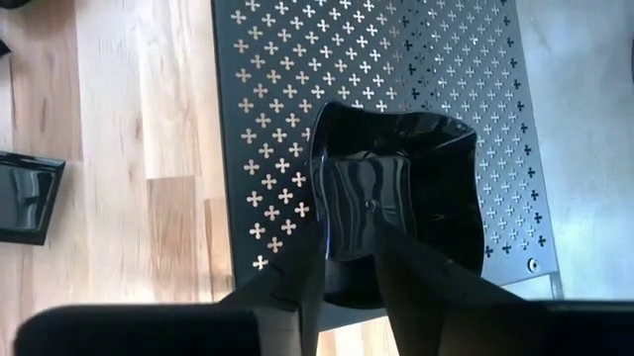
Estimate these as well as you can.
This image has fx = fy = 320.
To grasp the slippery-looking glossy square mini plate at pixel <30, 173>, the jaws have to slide left.
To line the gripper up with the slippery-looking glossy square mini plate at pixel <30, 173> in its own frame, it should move 222 millimetres left and 21 millimetres down.
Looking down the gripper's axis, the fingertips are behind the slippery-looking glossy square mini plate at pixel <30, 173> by 120 millimetres.
